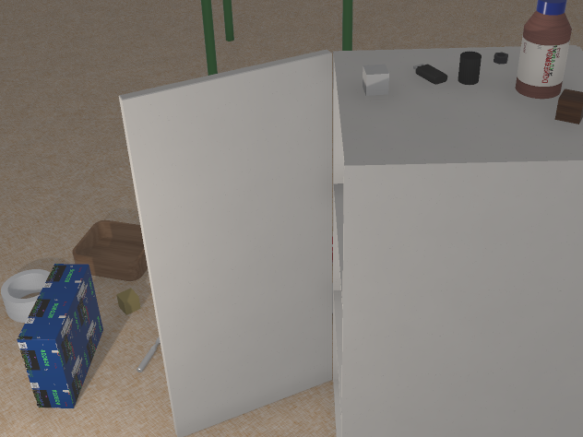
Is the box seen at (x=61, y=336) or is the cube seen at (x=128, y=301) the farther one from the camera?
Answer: cube
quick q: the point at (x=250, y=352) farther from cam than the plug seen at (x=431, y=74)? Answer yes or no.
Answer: Yes
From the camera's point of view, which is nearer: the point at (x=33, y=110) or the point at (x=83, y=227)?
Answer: point at (x=83, y=227)
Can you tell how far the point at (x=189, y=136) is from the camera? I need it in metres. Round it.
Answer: 1.0
